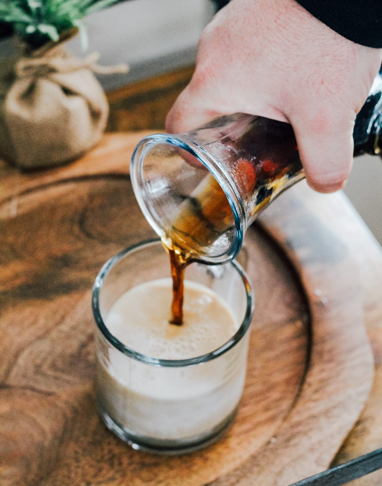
Looking through the camera, the glass tumbler is about 409 millimeters away.
To fit around the glass tumbler, the fingers should spread 78 millimeters.
